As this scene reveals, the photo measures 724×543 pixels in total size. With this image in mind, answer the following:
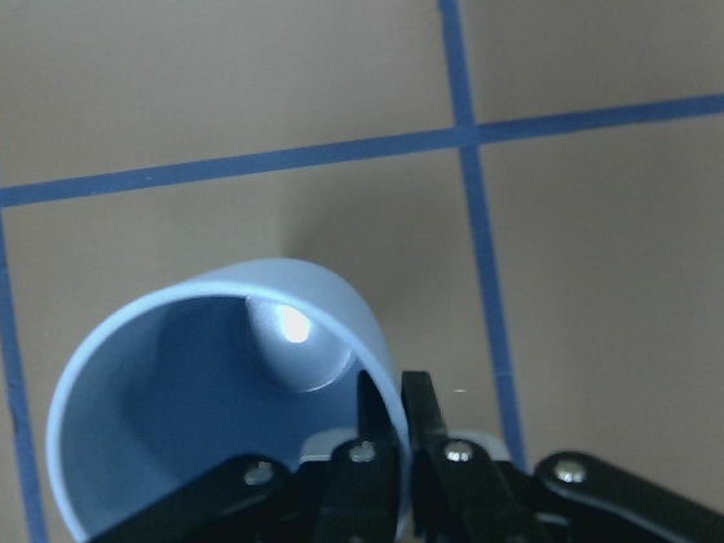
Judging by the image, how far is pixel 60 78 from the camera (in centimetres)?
29.8

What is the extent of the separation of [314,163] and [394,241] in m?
0.06

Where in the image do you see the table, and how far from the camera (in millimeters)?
(252, 61), 297 millimeters

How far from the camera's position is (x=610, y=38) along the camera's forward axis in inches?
11.65

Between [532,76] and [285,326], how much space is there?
172mm

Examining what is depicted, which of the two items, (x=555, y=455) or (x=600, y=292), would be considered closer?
(x=555, y=455)

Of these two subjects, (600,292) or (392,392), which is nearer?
(392,392)

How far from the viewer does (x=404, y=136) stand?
0.976 ft

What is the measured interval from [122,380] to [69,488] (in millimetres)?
31

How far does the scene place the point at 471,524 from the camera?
92mm

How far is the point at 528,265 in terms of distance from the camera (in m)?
0.30

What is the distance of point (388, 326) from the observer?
29.7 cm

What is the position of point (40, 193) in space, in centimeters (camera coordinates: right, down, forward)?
(-16.1, -3.9, 29.9)

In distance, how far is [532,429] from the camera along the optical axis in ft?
0.98

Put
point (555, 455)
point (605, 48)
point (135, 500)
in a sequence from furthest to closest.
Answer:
point (605, 48) > point (135, 500) > point (555, 455)

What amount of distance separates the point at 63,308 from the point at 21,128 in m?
0.09

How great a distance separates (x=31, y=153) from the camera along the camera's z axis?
299 mm

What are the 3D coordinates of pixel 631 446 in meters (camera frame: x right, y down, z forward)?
(0.131, 0.085, 0.298)
